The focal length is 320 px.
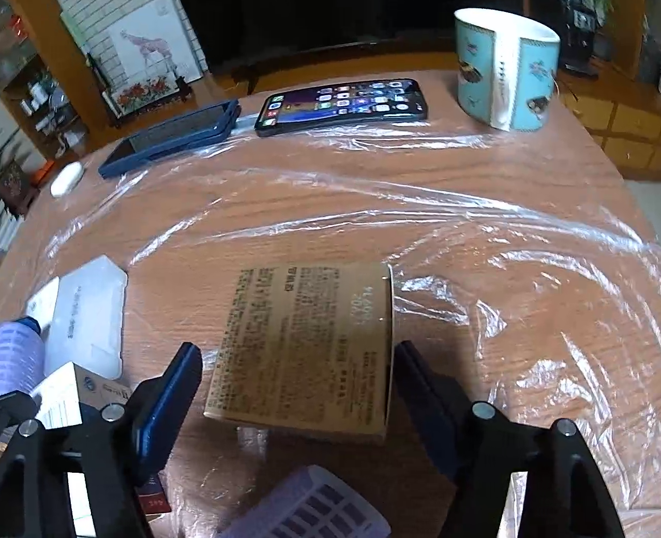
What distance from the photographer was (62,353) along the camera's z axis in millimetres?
135

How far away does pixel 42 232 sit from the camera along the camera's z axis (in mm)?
260

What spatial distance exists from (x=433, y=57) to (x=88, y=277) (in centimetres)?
121.0

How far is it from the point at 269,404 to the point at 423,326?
81 millimetres

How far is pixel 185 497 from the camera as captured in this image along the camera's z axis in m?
0.109

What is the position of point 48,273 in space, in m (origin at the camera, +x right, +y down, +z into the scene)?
(-0.266, 0.004, 0.215)

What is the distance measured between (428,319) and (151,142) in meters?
0.289

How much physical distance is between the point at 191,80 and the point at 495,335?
5.411ft

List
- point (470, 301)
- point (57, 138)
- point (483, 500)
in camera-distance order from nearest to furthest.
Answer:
point (483, 500), point (470, 301), point (57, 138)

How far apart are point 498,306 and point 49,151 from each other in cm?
222.6

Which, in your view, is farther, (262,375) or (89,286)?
(89,286)

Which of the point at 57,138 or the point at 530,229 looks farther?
the point at 57,138

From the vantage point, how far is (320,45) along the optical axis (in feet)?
3.049

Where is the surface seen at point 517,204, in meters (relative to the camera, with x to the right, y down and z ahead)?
(0.113, -0.038, 0.164)

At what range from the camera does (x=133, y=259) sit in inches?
7.77

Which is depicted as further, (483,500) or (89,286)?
(89,286)

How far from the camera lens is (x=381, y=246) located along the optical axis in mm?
165

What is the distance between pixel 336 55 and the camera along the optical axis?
100.3 centimetres

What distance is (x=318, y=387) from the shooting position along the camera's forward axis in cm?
8.7

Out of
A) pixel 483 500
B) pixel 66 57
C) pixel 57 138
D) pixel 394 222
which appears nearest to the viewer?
pixel 483 500

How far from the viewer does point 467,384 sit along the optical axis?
0.120 m

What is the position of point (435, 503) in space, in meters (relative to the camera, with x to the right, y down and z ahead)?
(0.044, 0.091, 0.096)

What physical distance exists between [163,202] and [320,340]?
19.8 centimetres
